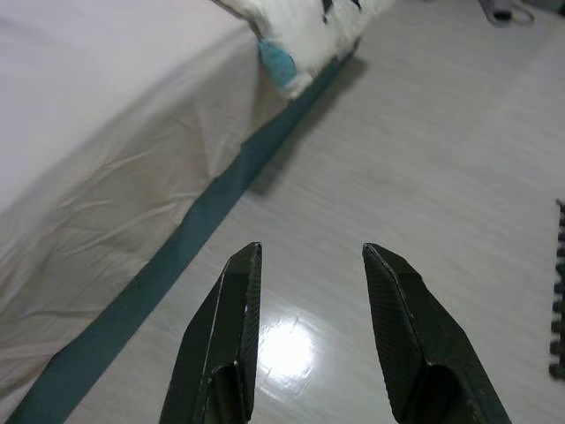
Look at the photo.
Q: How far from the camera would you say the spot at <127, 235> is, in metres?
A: 0.548 metres.
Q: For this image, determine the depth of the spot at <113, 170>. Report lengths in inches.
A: 18.7 inches.
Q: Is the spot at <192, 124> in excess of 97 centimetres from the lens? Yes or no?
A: No.
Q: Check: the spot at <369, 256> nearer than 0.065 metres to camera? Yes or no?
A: No.
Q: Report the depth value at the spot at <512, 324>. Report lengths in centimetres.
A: 84.3 centimetres.
